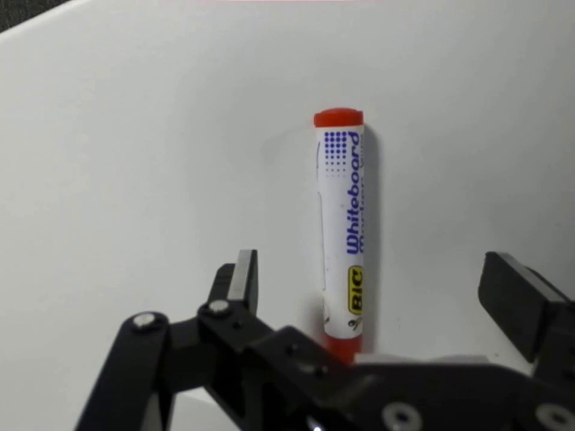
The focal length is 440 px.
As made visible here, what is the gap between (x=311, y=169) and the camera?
0.640 ft

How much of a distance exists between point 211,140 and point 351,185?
2.61 inches

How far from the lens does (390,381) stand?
9.0 centimetres

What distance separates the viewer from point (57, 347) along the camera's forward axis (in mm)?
225

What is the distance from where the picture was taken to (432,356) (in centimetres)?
21.1

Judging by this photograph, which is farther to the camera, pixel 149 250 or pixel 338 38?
pixel 149 250

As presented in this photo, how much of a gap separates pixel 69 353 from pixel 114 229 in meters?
0.072

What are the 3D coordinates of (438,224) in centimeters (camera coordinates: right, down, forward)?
(6.8, 0.4, 19.6)

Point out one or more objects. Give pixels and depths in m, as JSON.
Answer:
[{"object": "marker", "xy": [340, 221], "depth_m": 0.179}]

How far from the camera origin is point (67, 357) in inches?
8.89

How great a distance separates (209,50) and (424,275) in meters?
0.138

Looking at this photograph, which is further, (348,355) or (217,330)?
(348,355)

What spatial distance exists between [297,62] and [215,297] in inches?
4.32

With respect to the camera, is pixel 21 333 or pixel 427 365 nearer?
pixel 427 365

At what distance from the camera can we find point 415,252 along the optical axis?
20.0 cm

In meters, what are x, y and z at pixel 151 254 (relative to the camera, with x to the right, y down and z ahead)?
(-0.065, 0.018, 0.210)

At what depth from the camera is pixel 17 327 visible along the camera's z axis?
224 millimetres

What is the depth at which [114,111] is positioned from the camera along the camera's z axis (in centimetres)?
19.6
